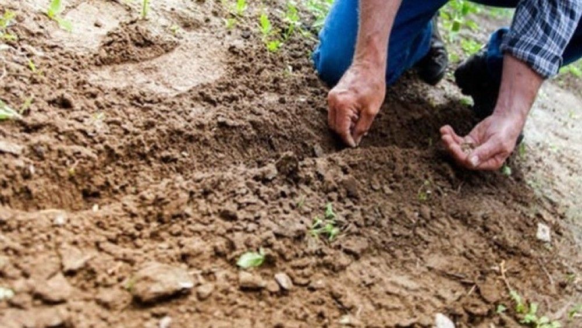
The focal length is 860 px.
Question: Need the camera-distance difference: the black shoe at (480, 84) minus the rock in soil at (159, 282).
Answer: Looks like 0.6 m.

Question: Need the camera-distance difference: the shirt cuff at (532, 54) minus the spot at pixel (226, 246).
Answer: Looks like 0.3 m.

Question: Need the camera-distance difference: the spot at pixel (394, 135) minus the spot at pixel (223, 161).
Answer: Looks like 0.2 m.

Question: I want to know how far the spot at pixel (361, 99) is from the camera.
Answer: 1.4 m.

Question: Estimate the true distance between the rock in soil at (159, 282) and the shirt cuff at (532, 54).
Answer: I'd say 0.8 m.

Question: Find the distance between the black shoe at (480, 84) and the spot at pixel (361, 99).
Answer: Looks like 0.4 m.

Question: Measure the spot at pixel (394, 135) to the spot at pixel (223, 161), straight line.
Answer: roughly 0.4 m

